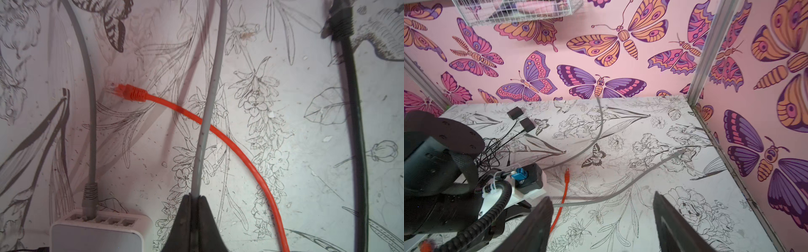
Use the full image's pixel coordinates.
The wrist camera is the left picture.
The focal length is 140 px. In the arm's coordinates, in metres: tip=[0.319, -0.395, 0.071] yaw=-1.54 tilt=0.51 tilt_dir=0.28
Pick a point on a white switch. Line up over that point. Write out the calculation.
White switch: pixel (96, 234)
Spot straight below the gripper: (200, 175)
Offset right in the picture ≈ -0.102 m
Offset up in the picture ≈ -0.052 m
Picture right, in the arm's axes = (cos(yaw), sin(yaw)) = (cos(-1.54), sin(-1.54)) = (0.031, -1.000)
Picture up, in the arm's axes = (-sin(yaw), cos(yaw)) = (1.000, 0.031)
Move = offset right * picture right + offset up * picture up = -0.102 * (0.031, -1.000) + (-0.052) * (1.000, 0.031) = (-0.055, 0.100) m
Target = tip + move = (0.319, -0.395) + (-0.055, 0.100) = (0.264, -0.295) m
Length of the move = sqrt((-0.055)^2 + 0.100^2) = 0.114 m
Lined up before the move (within 0.02 m)? 0.114 >= 0.02, so no
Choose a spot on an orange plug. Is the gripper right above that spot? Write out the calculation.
Orange plug: pixel (131, 93)
Spot straight below the gripper: (200, 175)
Offset right in the picture ≈ -0.070 m
Offset up in the picture ≈ 0.081 m
Picture right, in the arm's axes = (cos(yaw), sin(yaw)) = (cos(-1.54), sin(-1.54)) = (0.031, -1.000)
Picture up, in the arm's axes = (-sin(yaw), cos(yaw)) = (1.000, 0.031)
Move = offset right * picture right + offset up * picture up = -0.070 * (0.031, -1.000) + 0.081 * (1.000, 0.031) = (0.079, 0.073) m
Target = tip + move = (0.319, -0.395) + (0.079, 0.073) = (0.398, -0.322) m
Length of the move = sqrt(0.079^2 + 0.073^2) = 0.108 m
Lined up (within 0.02 m)? 0.108 >= 0.02, so no
